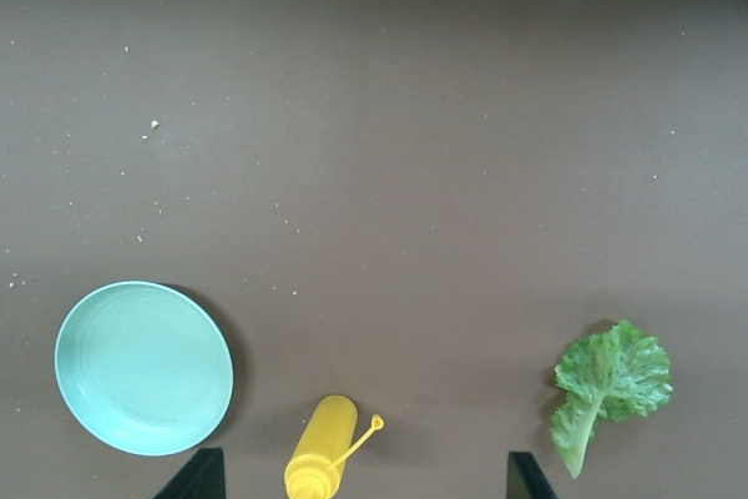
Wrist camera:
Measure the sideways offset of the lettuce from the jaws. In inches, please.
Around 9.4 inches to the right.

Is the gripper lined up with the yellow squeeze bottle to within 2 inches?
Nope.

